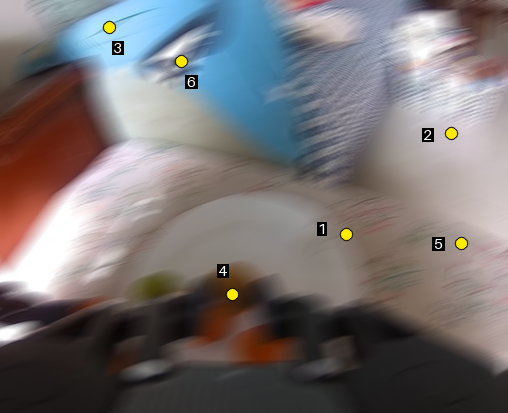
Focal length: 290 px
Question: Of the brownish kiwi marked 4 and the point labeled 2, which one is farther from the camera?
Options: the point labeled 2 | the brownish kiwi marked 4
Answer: the point labeled 2

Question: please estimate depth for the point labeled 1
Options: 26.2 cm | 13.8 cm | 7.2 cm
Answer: 26.2 cm

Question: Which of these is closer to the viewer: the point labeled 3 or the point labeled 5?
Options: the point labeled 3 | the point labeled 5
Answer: the point labeled 5

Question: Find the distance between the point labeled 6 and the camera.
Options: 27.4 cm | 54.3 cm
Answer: 27.4 cm

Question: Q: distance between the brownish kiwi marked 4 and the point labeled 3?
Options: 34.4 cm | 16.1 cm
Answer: 34.4 cm

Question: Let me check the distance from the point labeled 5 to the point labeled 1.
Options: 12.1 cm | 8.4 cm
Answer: 12.1 cm

